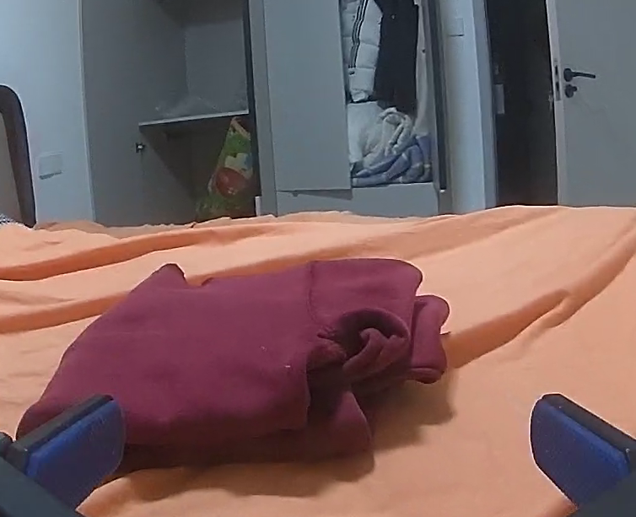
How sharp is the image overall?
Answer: Somewhat soft and slightly grainy
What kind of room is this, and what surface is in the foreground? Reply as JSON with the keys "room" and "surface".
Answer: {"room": "bedroom", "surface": "bed with an orange sheet"}
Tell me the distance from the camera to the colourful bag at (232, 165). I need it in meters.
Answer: 3.207
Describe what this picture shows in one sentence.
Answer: A folded maroon garment lies on an orange bedsheet between two blue-padded gripper fingers, with an open wardrobe and a door in the background.
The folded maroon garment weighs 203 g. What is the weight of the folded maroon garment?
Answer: 203 g
